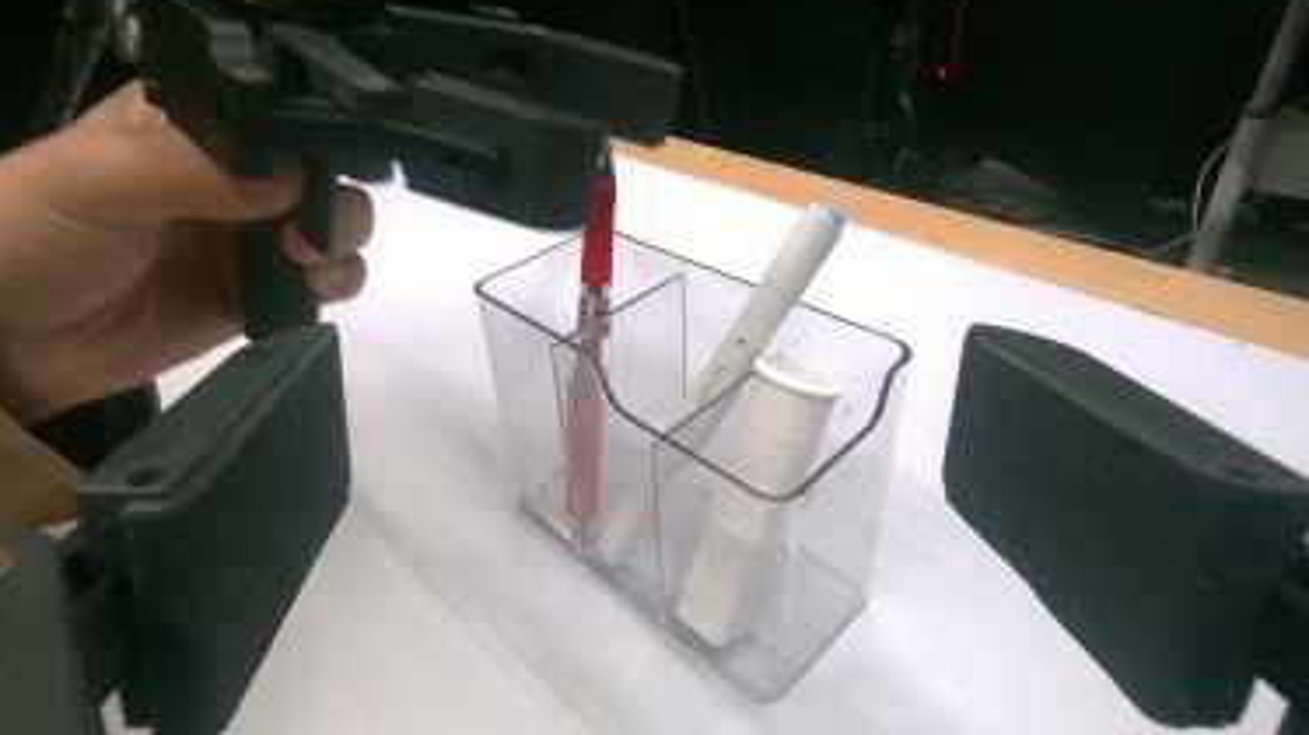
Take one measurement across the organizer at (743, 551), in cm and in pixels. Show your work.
Real size ≈ 13.1 cm
Opposite edges: (499, 395), (875, 538)
Size in the image = √((875 − 499)² + (538 − 395)²) = 402 px
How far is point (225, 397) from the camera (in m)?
0.08
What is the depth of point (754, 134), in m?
1.77
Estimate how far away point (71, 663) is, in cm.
4.8
